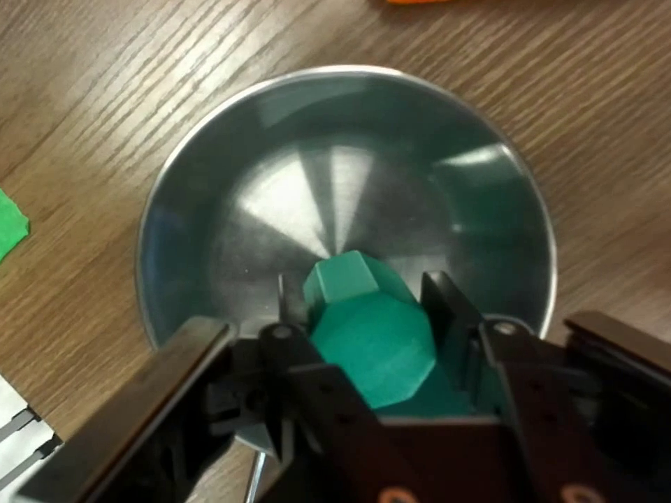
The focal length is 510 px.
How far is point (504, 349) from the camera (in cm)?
12.1
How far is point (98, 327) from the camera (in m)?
0.216
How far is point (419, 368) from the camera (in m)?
0.150
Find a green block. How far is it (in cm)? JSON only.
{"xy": [376, 353], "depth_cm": 14.8}
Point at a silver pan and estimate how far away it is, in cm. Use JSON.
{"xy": [207, 230], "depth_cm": 19.8}
